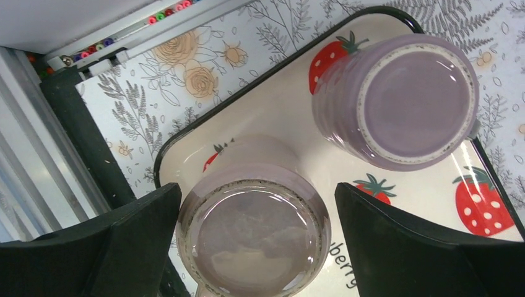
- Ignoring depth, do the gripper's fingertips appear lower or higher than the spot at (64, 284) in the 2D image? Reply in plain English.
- The gripper's fingertips are higher in the 2D image.
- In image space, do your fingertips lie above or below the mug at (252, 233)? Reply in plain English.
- The fingertips appear above the mug at (252, 233) in the photo.
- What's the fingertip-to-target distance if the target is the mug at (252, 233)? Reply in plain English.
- Distance from the claw tips to the mug at (252, 233) is estimated at 34 mm.
